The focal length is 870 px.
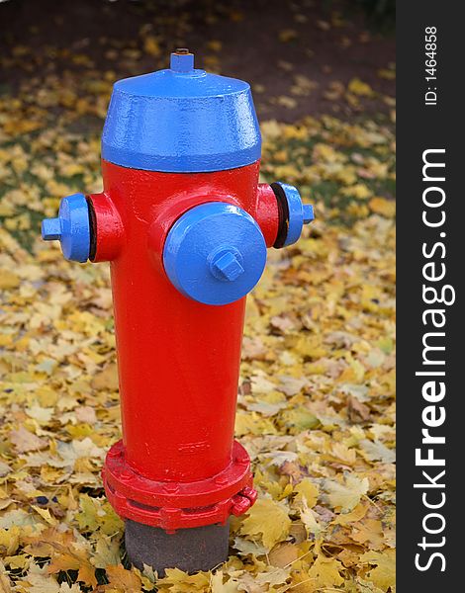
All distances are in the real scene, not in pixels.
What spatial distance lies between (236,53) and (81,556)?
6342 mm

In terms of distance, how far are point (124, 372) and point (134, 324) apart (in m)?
0.17

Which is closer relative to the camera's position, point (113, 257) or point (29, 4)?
point (113, 257)

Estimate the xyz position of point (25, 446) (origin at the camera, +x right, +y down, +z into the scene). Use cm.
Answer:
(-72, 52, 304)

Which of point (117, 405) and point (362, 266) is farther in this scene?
point (362, 266)

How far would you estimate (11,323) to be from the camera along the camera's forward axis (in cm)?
405

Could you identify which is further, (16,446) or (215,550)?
(16,446)

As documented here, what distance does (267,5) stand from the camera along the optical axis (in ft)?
29.5

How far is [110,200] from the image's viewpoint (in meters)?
2.17

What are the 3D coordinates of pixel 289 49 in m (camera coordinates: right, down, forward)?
(0.54, -2.34, 8.26)

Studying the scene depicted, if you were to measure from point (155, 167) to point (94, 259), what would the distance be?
12.1 inches

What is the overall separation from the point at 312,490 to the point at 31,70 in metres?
5.48

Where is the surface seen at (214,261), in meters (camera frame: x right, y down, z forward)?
(-0.04, -0.08, 1.99)

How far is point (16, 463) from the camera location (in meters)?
2.98

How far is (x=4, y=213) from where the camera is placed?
5090 mm

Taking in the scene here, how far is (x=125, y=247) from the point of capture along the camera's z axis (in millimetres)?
2158

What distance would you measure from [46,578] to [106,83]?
5.48 metres

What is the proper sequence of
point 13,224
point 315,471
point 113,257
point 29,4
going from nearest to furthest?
point 113,257
point 315,471
point 13,224
point 29,4

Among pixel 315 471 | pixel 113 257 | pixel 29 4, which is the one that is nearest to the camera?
pixel 113 257

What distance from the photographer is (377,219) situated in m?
5.75

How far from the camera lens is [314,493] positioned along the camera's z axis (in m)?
2.75

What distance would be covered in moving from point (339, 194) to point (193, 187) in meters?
4.04

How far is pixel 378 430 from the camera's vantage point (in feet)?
10.7
